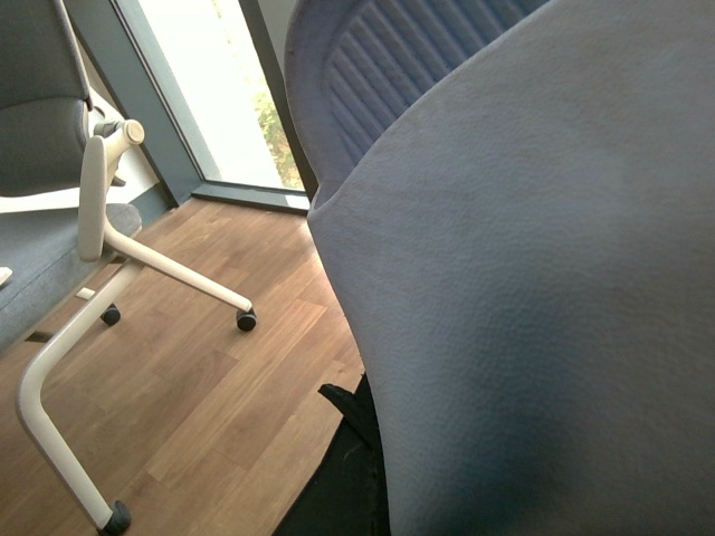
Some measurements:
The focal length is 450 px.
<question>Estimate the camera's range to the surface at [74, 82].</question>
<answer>Depth: 738 mm.</answer>
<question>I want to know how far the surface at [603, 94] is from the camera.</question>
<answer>Estimated at 86 mm.</answer>
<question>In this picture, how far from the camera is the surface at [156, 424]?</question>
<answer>Approximately 894 mm.</answer>
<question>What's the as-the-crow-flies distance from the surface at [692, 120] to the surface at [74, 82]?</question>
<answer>It's about 898 mm.</answer>
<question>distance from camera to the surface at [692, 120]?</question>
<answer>Somewhere near 77 mm.</answer>
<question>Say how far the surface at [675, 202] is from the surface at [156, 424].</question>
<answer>Roughly 990 mm in a straight line.</answer>
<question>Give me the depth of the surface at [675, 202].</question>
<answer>Roughly 75 mm from the viewpoint.</answer>
